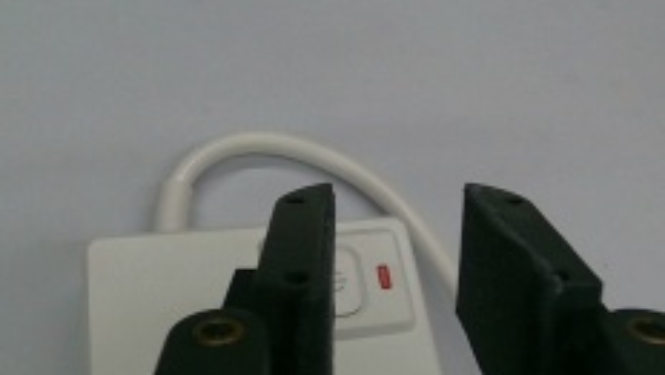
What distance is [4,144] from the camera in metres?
0.185

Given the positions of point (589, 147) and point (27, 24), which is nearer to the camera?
point (27, 24)

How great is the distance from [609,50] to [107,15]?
0.643ft

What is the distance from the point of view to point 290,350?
0.261 ft

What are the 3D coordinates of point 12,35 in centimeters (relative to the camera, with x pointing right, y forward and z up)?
(-10.0, 20.1, 4.8)

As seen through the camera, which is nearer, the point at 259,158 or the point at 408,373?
the point at 408,373

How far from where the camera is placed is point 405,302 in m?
0.161

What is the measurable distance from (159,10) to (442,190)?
0.377 feet

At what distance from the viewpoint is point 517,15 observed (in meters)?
0.256

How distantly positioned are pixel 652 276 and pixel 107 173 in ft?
0.608

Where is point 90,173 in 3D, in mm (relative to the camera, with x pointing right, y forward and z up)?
(-72, 186, 4)

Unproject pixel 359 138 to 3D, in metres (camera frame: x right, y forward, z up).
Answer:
(0.009, 0.212, 0.016)

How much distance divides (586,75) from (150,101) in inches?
6.63

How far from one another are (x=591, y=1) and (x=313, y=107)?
0.142m

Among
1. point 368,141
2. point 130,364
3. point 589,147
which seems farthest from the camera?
point 589,147

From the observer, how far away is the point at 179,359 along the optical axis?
0.069 m

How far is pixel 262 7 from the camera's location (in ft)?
0.751

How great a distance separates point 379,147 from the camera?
21.3 cm

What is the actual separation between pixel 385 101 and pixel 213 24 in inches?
2.58

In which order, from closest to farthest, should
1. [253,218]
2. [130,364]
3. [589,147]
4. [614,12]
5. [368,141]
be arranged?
[130,364], [253,218], [368,141], [589,147], [614,12]

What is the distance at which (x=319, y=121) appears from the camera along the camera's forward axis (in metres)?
0.212

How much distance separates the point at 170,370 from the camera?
6.7cm

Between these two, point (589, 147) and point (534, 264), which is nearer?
point (534, 264)
